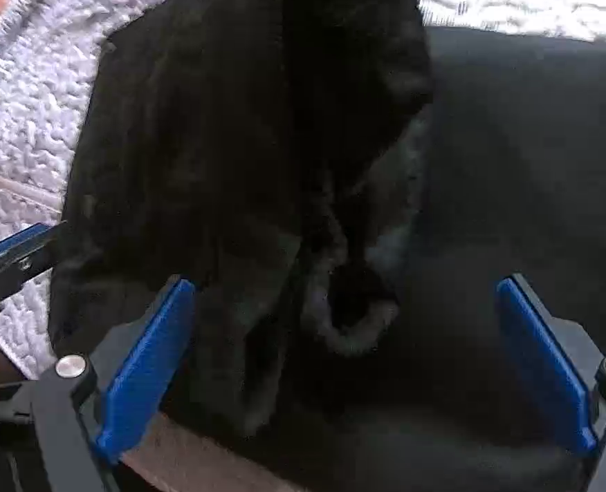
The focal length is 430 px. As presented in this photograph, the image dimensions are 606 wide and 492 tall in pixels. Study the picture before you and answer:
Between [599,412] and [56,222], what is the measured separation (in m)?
0.393

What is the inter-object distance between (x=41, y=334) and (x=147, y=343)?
0.308 meters

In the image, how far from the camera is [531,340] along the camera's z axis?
0.089m

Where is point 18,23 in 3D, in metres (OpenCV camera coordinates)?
(-0.482, -0.330, 0.507)

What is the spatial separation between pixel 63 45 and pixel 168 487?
48.3 centimetres

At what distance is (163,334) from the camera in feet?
0.335

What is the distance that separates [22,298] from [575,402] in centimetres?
42.7

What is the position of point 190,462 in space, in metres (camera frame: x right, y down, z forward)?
(-0.070, 0.134, 0.229)

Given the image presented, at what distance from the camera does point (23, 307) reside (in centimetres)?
34.0

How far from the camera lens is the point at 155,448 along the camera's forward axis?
24.3cm

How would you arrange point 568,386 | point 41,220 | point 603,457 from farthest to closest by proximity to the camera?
1. point 41,220
2. point 568,386
3. point 603,457

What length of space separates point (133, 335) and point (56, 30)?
1.823 feet

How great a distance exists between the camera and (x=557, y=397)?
74mm

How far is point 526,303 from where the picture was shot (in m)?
0.094

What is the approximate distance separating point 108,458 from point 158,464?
213 millimetres

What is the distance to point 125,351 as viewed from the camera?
87 mm

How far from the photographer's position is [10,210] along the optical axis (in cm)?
38.6

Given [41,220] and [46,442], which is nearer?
[46,442]

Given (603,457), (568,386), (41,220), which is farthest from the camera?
(41,220)

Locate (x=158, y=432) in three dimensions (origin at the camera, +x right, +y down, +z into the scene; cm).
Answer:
(-9.4, 12.3, 24.5)

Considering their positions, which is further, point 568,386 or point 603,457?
point 568,386

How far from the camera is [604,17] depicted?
16.4 centimetres
